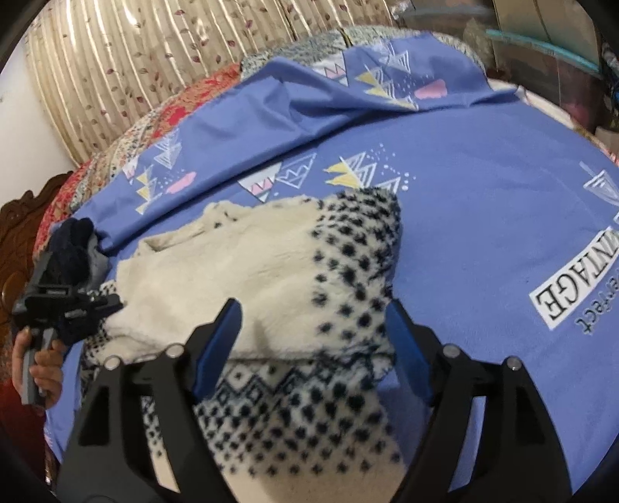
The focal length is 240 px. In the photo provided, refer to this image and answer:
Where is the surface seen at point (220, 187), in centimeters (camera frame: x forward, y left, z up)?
(41.7, 17.4, 10.8)

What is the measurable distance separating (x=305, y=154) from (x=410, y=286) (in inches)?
11.65

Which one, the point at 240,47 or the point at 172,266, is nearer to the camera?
the point at 172,266

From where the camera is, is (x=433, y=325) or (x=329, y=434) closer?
(x=329, y=434)

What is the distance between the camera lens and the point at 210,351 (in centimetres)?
7.6

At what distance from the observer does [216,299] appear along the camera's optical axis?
0.589ft

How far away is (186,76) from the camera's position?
815 millimetres

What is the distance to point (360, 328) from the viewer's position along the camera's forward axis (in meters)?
0.13

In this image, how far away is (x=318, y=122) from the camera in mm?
384

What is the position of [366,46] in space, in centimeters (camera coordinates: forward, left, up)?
(35.6, -11.1, 41.1)

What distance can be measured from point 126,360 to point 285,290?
208mm

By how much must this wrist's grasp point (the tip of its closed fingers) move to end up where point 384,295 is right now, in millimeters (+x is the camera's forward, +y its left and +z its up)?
(10, -42, 6)

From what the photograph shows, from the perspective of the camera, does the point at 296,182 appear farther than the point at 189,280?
Yes

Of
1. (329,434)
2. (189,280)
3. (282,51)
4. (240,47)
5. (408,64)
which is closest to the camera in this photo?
(329,434)

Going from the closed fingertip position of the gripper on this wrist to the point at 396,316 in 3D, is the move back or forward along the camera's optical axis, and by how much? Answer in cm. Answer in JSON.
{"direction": "back", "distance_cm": 2.6}

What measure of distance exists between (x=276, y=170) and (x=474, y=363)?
38.4cm

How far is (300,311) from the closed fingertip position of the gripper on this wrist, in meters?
0.02

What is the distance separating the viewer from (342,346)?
0.12 metres

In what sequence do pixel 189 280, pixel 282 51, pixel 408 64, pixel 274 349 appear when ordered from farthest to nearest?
pixel 282 51, pixel 408 64, pixel 189 280, pixel 274 349

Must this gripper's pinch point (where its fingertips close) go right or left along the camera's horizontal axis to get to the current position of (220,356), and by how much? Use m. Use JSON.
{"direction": "left", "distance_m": 0.038}

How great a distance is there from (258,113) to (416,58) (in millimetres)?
356

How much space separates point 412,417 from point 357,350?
62 millimetres

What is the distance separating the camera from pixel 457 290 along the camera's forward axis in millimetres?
154

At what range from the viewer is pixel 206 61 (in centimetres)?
79.8

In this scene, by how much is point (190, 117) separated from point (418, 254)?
52.7 cm

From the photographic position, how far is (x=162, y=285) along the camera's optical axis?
21.4 cm

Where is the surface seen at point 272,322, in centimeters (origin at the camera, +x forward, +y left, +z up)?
(14.7, 2.6, -5.0)
